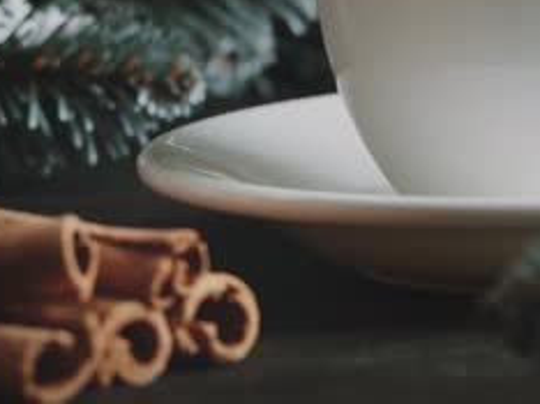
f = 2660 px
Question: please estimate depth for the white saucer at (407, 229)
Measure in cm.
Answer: 44.9 centimeters

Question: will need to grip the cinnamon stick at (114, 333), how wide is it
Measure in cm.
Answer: 1.3 centimeters

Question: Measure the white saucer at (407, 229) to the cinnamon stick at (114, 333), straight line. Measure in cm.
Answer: 5.5 centimeters

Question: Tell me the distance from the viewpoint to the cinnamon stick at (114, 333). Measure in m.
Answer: 0.420 meters

